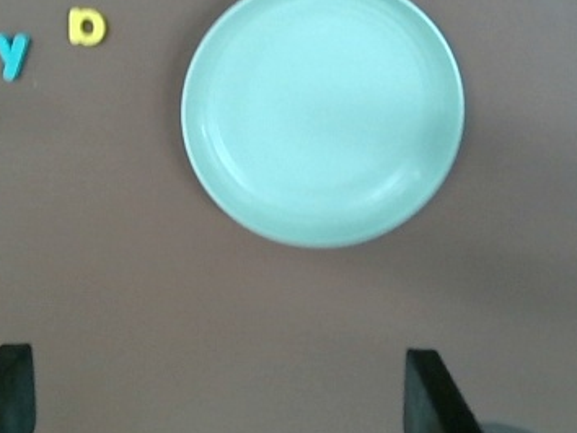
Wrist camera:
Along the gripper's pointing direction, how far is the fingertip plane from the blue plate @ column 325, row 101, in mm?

304

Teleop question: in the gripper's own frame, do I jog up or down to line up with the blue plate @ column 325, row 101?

up

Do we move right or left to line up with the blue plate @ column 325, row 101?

right

